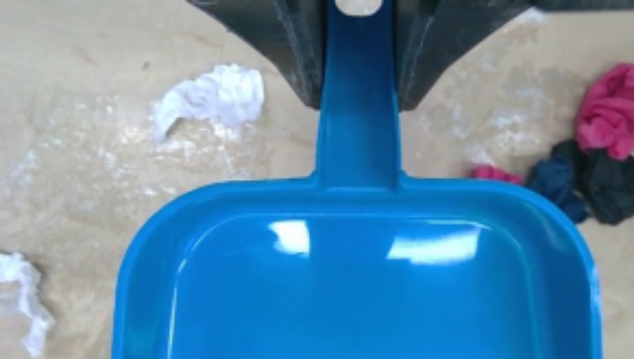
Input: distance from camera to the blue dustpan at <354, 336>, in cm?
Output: The depth is 13.7cm.
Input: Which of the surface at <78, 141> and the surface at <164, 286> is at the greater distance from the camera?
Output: The surface at <78, 141> is farther.
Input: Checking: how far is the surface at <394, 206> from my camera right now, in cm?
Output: The depth is 13.5cm.
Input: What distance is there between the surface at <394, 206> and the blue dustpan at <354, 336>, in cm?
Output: Estimated: 3.5cm.
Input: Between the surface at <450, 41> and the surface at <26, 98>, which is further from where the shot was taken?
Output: Looks like the surface at <26, 98>.
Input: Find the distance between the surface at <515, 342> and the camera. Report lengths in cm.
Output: I'd estimate 13.6cm.
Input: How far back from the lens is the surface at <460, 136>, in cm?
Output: 33.7cm or so.
